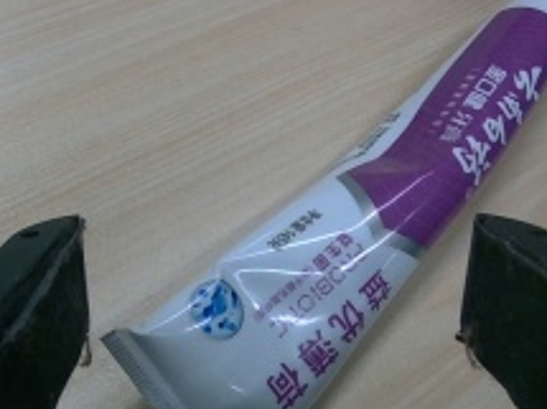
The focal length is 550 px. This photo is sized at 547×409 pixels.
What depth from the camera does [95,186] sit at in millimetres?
155

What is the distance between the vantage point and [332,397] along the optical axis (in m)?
0.13

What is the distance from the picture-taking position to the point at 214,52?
0.20 m

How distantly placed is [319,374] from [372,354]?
2.5cm

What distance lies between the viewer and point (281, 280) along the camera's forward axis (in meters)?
0.12

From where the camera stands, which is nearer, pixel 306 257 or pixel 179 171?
pixel 306 257

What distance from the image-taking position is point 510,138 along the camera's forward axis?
6.49 inches

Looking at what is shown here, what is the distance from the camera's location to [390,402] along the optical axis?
13.4 cm

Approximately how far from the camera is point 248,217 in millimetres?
158

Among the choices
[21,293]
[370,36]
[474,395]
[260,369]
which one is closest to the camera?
[21,293]

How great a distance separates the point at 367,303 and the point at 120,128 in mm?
93

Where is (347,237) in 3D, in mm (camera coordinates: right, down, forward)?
(17, 8, 131)

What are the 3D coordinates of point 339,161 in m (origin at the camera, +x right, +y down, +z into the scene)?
(0.020, -0.014, 0.176)

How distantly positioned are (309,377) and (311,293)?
1.8 cm

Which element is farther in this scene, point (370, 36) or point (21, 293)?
point (370, 36)

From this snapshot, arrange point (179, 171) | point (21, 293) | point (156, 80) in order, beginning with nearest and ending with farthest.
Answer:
point (21, 293)
point (179, 171)
point (156, 80)

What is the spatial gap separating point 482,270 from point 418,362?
0.06 m

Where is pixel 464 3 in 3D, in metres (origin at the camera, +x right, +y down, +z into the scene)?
(0.080, -0.085, 0.239)

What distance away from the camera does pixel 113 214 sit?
5.94 inches

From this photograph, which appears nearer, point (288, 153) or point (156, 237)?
point (156, 237)

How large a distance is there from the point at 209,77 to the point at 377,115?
59 mm

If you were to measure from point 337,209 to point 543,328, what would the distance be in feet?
0.20

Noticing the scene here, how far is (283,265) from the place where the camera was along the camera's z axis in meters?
0.12
